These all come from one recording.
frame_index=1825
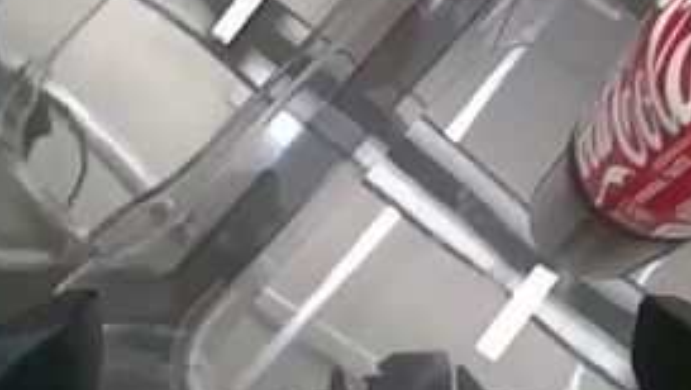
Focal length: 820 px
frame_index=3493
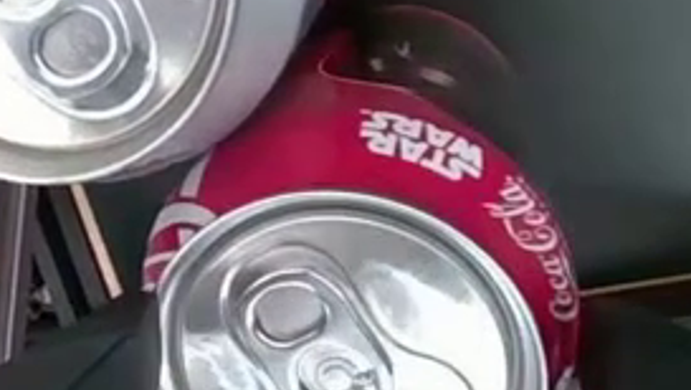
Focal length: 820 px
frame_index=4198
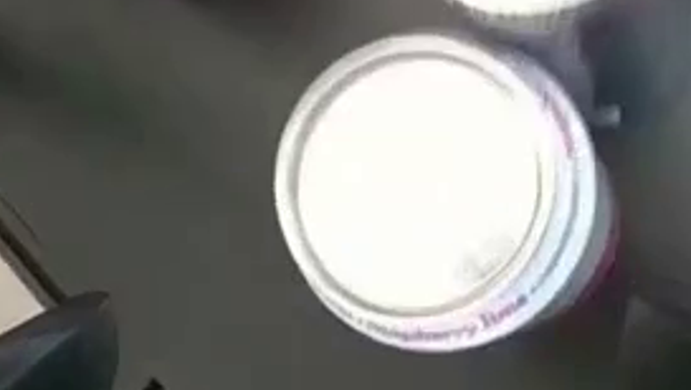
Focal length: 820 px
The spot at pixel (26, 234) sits 35.4 cm from the camera.
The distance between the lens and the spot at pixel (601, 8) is 15.3 cm.
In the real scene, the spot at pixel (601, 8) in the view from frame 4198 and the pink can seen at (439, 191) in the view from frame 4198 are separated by 4.5 cm, point to point.
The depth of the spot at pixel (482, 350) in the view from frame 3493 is 11.2 cm.
